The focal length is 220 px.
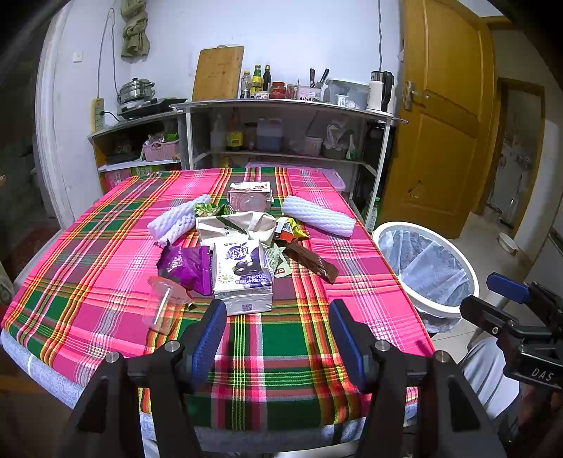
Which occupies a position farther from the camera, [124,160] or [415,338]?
[124,160]

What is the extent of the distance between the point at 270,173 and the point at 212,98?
1.034 metres

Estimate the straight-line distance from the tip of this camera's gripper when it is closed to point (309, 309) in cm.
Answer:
8.4

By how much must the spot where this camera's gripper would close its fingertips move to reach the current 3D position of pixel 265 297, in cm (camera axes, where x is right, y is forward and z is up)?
(-1.2, 5.8, -1.1)

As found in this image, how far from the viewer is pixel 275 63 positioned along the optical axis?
1.030m

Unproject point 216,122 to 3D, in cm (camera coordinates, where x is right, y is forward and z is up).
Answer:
(-38.2, 113.5, 76.0)

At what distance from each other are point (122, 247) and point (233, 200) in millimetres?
193

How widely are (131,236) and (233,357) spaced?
26.2 cm

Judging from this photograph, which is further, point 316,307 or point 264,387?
point 316,307

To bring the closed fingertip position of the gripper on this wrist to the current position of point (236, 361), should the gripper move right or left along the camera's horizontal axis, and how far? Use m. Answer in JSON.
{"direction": "left", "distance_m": 0.034}

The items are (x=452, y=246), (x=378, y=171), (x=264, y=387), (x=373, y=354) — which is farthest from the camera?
(x=378, y=171)

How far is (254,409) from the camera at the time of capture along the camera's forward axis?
11.9cm

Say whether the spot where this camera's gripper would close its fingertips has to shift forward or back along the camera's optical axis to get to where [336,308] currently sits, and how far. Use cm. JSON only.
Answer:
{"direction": "back", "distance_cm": 2.9}

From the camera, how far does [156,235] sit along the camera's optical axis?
0.252 metres

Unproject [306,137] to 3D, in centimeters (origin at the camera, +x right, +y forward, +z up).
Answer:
(16.9, 120.7, 67.1)

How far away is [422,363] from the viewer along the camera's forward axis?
62mm

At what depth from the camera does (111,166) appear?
1.018 metres

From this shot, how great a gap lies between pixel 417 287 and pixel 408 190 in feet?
3.248

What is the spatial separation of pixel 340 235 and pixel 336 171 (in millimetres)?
1270

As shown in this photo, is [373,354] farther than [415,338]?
No

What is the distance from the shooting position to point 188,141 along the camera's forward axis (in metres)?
0.954

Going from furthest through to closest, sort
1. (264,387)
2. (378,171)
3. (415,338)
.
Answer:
(378,171), (415,338), (264,387)

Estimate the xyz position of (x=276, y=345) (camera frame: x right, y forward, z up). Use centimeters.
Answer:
(-0.2, 17.0, -8.4)

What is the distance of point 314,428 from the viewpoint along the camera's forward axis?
108 millimetres

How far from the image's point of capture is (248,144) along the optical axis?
1262 mm

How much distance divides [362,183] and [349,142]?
0.969 feet

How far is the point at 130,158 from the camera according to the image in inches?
41.05
